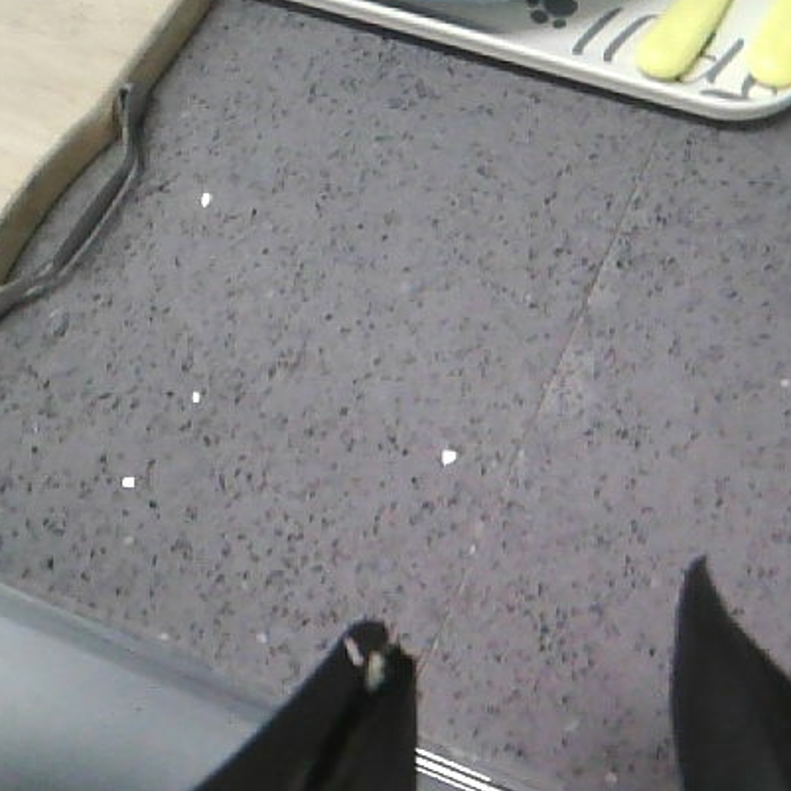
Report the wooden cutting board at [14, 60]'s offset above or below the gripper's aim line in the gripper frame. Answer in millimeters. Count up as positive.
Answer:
69
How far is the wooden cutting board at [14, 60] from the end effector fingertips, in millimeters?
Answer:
362
